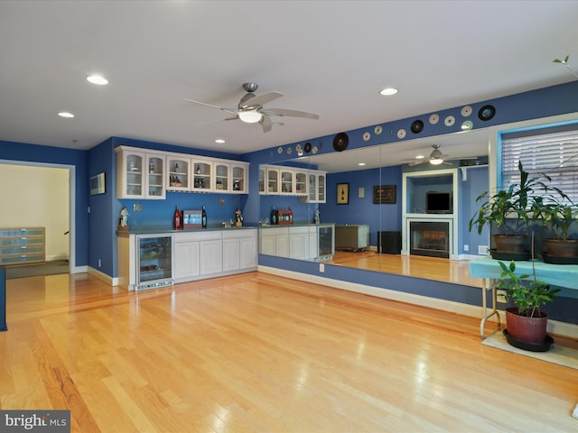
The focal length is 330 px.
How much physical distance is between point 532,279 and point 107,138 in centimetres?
585

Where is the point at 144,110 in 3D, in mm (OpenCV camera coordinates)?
(-1694, -1240, 3855)

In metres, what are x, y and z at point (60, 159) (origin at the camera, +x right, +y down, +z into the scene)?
(-4.20, -1.06, 6.08)

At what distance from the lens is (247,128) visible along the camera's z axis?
4.69 m

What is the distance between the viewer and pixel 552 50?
2451 mm

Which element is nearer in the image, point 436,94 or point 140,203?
point 436,94

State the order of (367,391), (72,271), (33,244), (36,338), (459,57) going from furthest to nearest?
(33,244)
(72,271)
(36,338)
(459,57)
(367,391)

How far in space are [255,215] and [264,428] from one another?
4892mm

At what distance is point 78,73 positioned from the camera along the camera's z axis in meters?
2.82

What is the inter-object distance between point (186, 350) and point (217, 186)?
3.82 metres

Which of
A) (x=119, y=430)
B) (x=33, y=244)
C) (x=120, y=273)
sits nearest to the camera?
(x=119, y=430)

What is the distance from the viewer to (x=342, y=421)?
185 centimetres

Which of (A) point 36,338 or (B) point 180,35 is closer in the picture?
(B) point 180,35

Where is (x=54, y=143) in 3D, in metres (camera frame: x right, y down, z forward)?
(-4.06, -1.26, 5.71)

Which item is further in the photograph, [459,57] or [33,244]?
[33,244]

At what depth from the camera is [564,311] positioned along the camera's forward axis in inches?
122

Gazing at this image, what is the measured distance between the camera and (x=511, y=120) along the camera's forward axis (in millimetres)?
3379

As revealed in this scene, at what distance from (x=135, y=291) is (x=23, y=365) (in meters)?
2.38

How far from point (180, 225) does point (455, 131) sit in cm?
458

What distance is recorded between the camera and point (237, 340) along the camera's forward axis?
3.00 m

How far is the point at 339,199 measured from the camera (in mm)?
5258

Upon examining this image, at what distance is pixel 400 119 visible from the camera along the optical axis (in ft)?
14.0

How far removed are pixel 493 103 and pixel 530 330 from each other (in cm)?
228
